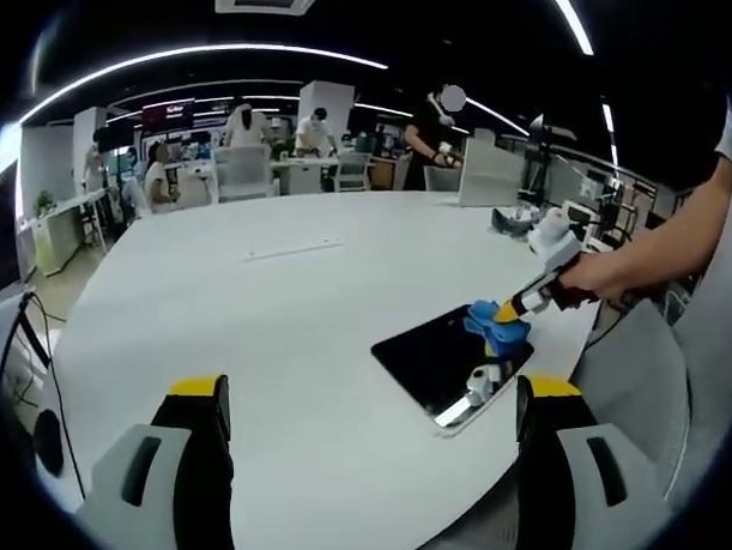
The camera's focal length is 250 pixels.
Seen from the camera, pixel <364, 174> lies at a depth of 125 inches.
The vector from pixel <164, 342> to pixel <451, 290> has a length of 22 inches.
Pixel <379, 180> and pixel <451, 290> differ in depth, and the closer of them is pixel <451, 290>.
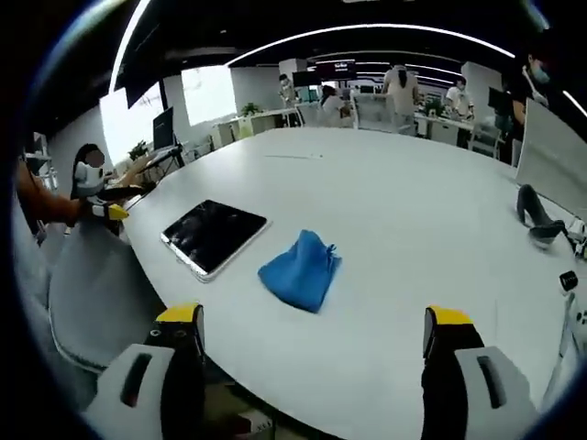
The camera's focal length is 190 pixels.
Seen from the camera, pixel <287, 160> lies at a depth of 25 inches.
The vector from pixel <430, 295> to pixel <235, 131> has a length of 207 inches.
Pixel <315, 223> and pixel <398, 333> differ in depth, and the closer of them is pixel <398, 333>.
